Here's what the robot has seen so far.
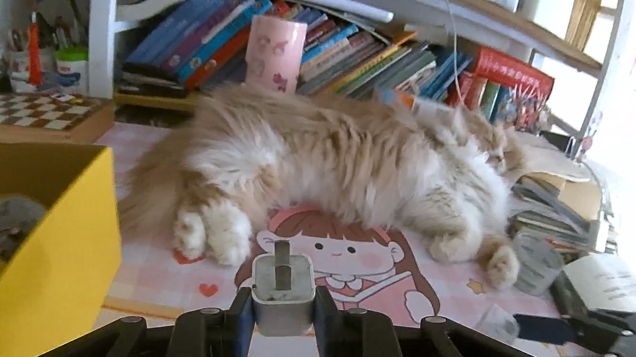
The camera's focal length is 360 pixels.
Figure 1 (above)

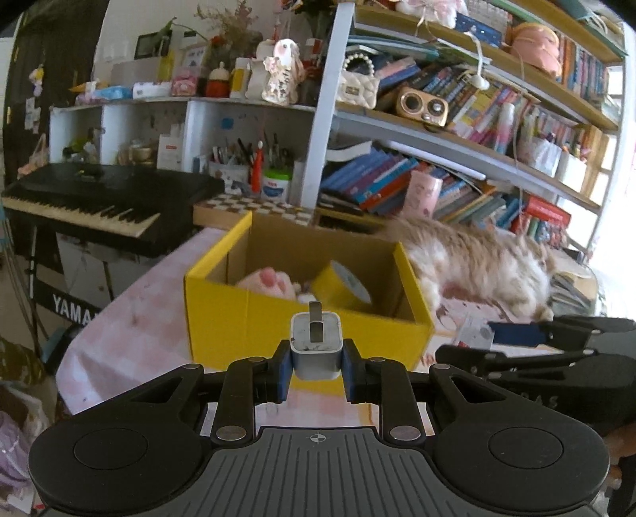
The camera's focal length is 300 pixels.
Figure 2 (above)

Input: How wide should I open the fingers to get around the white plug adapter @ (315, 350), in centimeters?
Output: Approximately 2.2 centimetres
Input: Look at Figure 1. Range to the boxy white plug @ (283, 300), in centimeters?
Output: Approximately 11.7 centimetres
